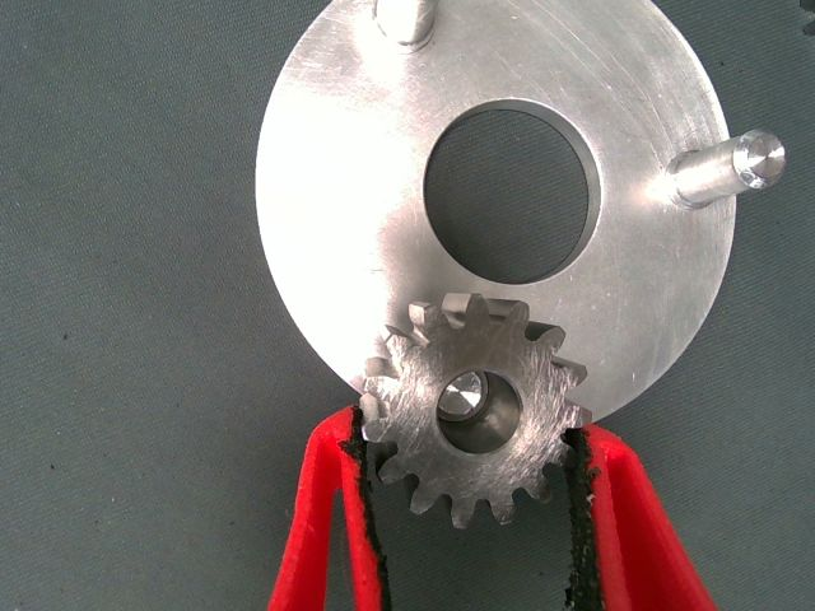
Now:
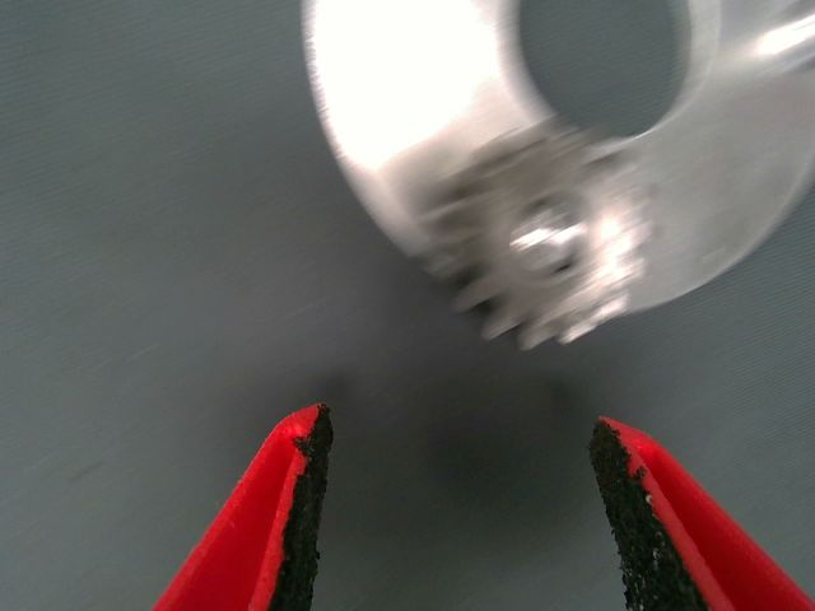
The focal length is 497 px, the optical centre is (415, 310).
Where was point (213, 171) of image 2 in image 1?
[171, 336]
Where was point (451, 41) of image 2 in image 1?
[373, 214]
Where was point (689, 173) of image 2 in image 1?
[601, 307]
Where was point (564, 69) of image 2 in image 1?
[480, 224]
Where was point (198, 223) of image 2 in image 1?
[158, 382]
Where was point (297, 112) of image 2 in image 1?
[243, 281]
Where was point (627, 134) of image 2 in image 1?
[542, 274]
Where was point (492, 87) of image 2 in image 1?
[412, 249]
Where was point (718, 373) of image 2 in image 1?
[657, 484]
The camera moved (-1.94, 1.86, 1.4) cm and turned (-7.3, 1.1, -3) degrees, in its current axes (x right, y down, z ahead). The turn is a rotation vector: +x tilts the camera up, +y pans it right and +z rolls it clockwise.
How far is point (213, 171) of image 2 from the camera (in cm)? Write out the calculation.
Same point in image 1: (171, 336)
Lens distortion: small
With the camera's turn undone = (171, 336) rotated by (7.3, -1.1, 3) degrees = (159, 259)
Disparity in y = 259 − 171 = 88 px
Pixels from centre = 259 − 310 = -51 px
Depth = (focal length × move down − pixels from centre × move ahead) ÷ disparity = (497 × 1.86 − (-51) × 1.4) ÷ 88 = (924.42 − (-71.4)) ÷ 88 = 995.82 ÷ 88 = 11.3 cm
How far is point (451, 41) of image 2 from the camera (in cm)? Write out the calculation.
Same point in image 1: (373, 214)
Lens distortion: small
With the camera's turn undone = (373, 214) rotated by (7.3, -1.1, 3) degrees = (369, 144)
Disparity in y = 144 − 41 = 103 px
Pixels from centre = 144 − 310 = -166 px
Depth = (focal length × move down − pixels from centre × move ahead) ÷ disparity = (497 × 1.86 − (-166) × 1.4) ÷ 103 = (924.42 − (-232.4)) ÷ 103 = 1156.82 ÷ 103 = 11.2 cm
